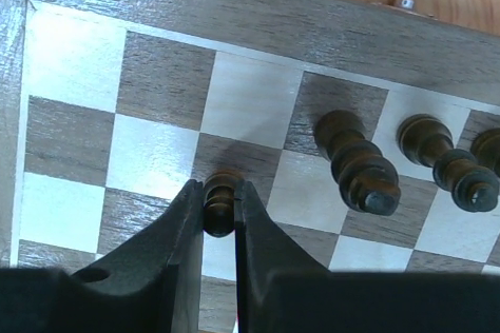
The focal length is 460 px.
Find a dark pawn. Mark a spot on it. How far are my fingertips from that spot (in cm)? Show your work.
Where the fingertips would meet: at (221, 191), depth ≈ 14.9 cm
Dark pawn: at (462, 176), depth ≈ 12.2 cm
Ahead = object depth - fingertip depth = 12.2 - 14.9 = -2.7 cm
Right of the fingertips ≈ 6.6 cm
Down from the fingertips ≈ -0.7 cm
Total distance = sqrt(ahead^2 + right^2 + down^2) = sqrt((-2.7)^2 + 6.6^2 + (-0.7)^2) = 7.2 cm
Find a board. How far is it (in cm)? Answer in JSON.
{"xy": [164, 65], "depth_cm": 15.5}
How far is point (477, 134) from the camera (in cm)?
16.3
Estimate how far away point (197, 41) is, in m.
0.153
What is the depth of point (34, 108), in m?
0.160
